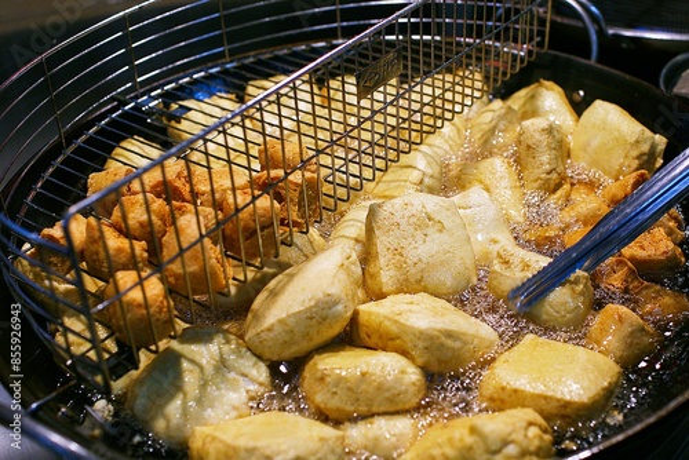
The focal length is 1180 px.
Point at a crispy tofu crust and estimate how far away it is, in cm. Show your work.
Pixel: (138, 309)
Endpoints: (119, 272), (156, 342)
Apparent size = √((156 - 119)² + (342 - 272)²) = 79 px
Actual size ≈ 3.4 cm
Depth = focal length · actual size / apparent size = 1180 · 3.4 / 79 = 50.8 cm
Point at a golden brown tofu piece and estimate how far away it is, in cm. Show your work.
Pixel: (193, 259)
Endpoints: (177, 219), (210, 292)
Apparent size = √((210 - 177)² + (292 - 219)²) = 80 px
Actual size ≈ 3.6 cm
Depth = focal length · actual size / apparent size = 1180 · 3.6 / 80 = 53.1 cm
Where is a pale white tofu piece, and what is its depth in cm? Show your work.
Pixel: (423, 331)
Endpoints: (353, 317), (495, 345)
Apparent size = √((495 - 353)² + (345 - 317)²) = 145 px
Actual size ≈ 6.5 cm
Depth = focal length · actual size / apparent size = 1180 · 6.5 / 145 = 52.9 cm
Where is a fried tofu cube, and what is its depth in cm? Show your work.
Pixel: (551, 380)
Endpoints: (482, 378), (619, 384)
Apparent size = √((619 - 482)² + (384 - 378)²) = 137 px
Actual size ≈ 6.0 cm
Depth = focal length · actual size / apparent size = 1180 · 6.0 / 137 = 51.7 cm
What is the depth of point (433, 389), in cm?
53.7
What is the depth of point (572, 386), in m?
0.512
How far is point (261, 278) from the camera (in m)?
0.574
